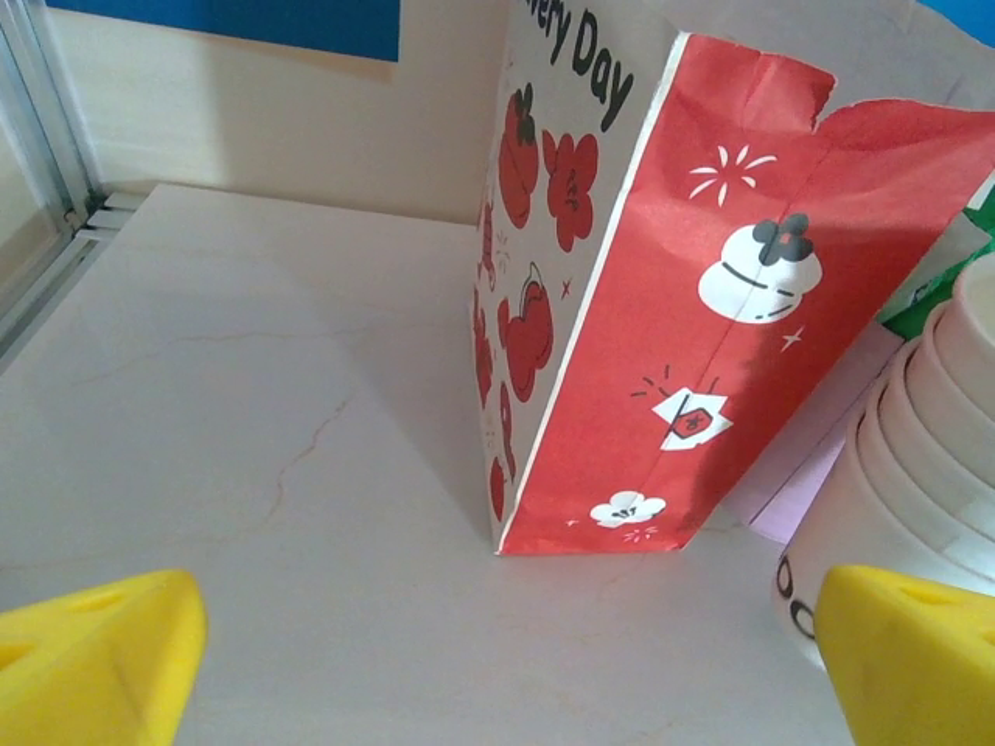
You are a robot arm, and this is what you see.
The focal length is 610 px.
Prompt: From the camera's view, is my hand to the left of the white-and-red paper bag at pixel (692,244)? Return JSON.
Response: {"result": true}

Prompt: relative to the white-and-red paper bag at pixel (692,244), is the cup at pixel (952,418) down or up in the photo
Return JSON.
Response: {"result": "down"}

Prompt: Direction check: does moving the cup at pixel (952,418) to the white-and-red paper bag at pixel (692,244) mean going left or right in the image? Return JSON.
Response: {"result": "left"}

